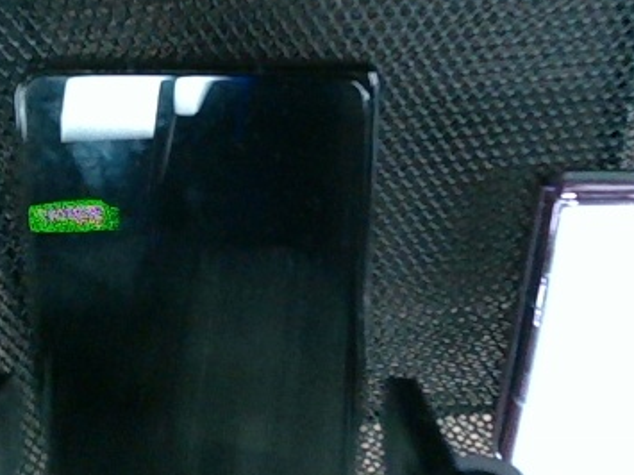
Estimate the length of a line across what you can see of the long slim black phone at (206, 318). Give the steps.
Real size ~ 7.2 cm
Edges: (33, 318), (361, 318)
Size in pixels = 361 - 33 = 328 px
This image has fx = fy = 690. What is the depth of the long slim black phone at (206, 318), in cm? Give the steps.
Depth = focal length * real size / size in pixels = 690 * 7.2 / 328 = 15.1 cm
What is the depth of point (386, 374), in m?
0.329
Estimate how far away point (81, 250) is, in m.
0.145
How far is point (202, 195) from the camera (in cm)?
14.2
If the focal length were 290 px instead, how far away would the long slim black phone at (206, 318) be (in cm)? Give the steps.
Depth = focal length * real size / size in pixels = 290 * 7.2 / 328 = 6.4 cm
